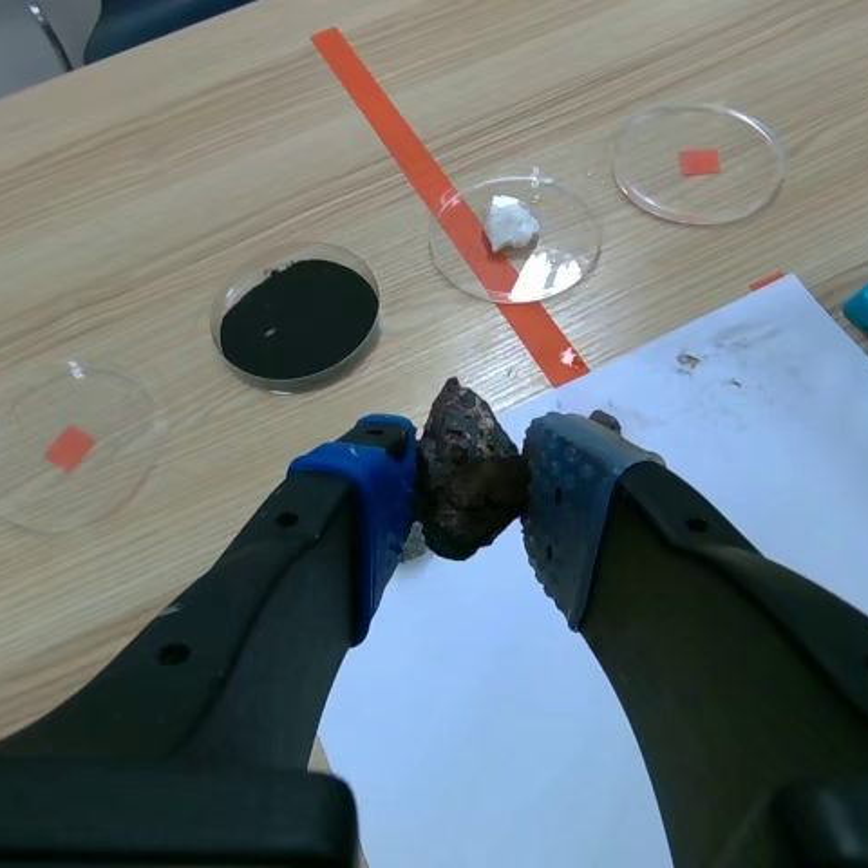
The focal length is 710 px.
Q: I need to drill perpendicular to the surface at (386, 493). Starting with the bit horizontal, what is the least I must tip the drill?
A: 5 deg
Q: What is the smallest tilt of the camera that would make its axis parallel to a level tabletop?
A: 61 deg
